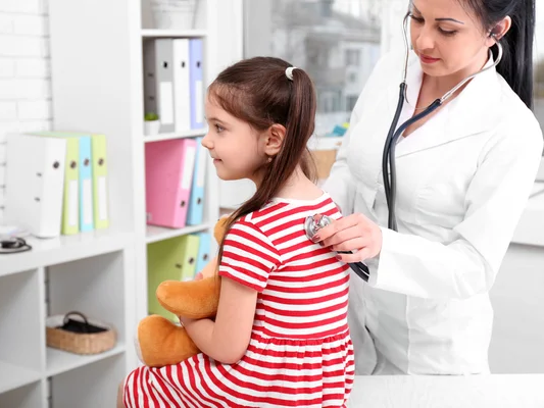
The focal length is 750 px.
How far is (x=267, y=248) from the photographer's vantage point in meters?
1.11

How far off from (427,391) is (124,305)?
116 centimetres

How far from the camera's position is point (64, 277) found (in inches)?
97.4

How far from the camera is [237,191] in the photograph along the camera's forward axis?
2887mm

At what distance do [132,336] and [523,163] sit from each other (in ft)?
4.79

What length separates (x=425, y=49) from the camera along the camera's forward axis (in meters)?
1.31

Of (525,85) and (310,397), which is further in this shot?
(525,85)

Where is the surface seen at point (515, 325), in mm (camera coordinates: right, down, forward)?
(771, 386, 2384)

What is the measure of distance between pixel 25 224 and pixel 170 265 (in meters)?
0.56

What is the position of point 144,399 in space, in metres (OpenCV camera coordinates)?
(-0.21, 0.32, 1.22)

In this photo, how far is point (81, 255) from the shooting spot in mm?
2153

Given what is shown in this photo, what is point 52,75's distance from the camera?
7.85 ft

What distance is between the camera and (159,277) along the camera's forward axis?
8.74 feet

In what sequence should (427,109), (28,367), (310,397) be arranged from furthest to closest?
(28,367) → (427,109) → (310,397)

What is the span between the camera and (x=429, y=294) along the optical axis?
51.1 inches

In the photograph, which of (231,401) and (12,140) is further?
(12,140)

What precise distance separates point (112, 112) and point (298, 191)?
1.22 m

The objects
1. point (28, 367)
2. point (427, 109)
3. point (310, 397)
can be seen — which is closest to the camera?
point (310, 397)

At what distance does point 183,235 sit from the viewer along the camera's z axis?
2590mm

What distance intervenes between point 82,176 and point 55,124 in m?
0.26

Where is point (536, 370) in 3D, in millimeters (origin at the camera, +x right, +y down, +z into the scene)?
(826, 521, 2355)

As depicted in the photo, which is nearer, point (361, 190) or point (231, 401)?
point (231, 401)

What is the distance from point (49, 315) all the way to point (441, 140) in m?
1.63
